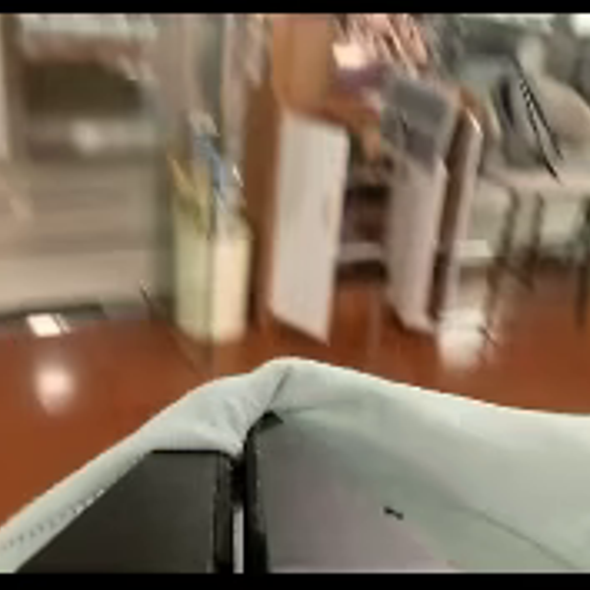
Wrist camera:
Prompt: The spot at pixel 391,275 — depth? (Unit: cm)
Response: Estimated at 389.2 centimeters.

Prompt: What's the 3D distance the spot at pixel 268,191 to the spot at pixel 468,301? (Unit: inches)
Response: I get 58.6 inches.

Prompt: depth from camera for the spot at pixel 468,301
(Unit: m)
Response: About 4.387 meters from the camera.

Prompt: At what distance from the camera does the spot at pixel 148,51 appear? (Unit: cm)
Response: 332.2 centimeters or so.

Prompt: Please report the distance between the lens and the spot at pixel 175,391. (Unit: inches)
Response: Around 131.9 inches.

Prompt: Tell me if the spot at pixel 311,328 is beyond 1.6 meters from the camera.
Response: yes

